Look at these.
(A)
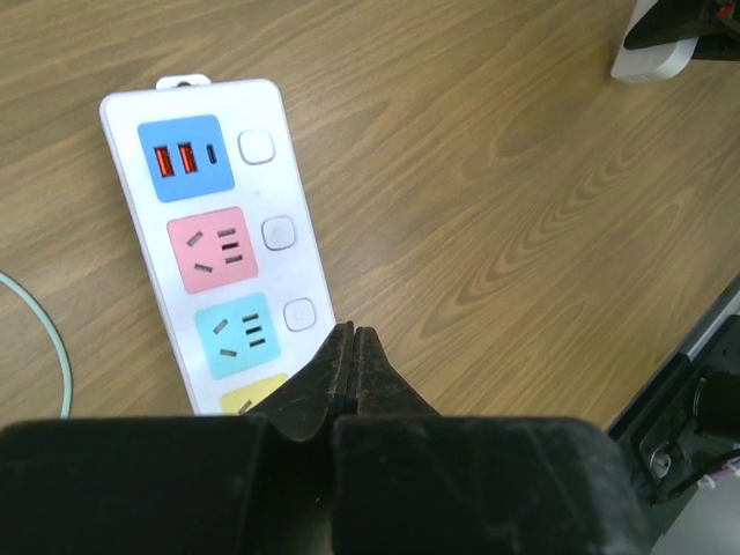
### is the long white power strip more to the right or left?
left

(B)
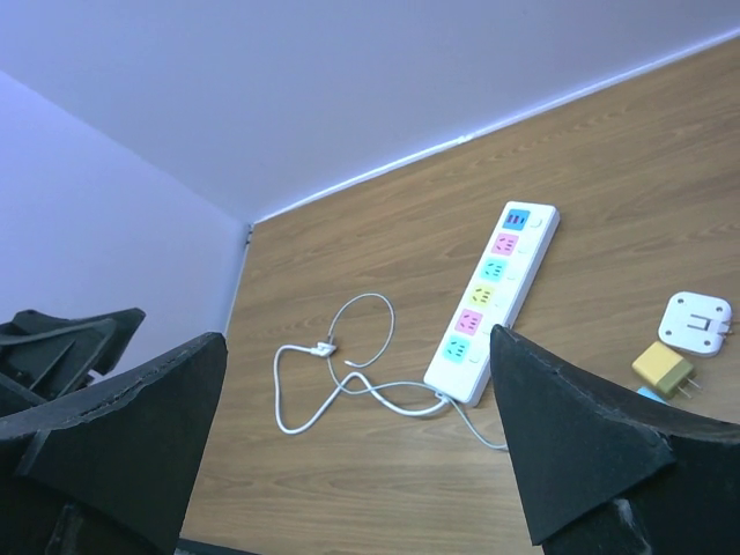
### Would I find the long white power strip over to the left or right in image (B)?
right

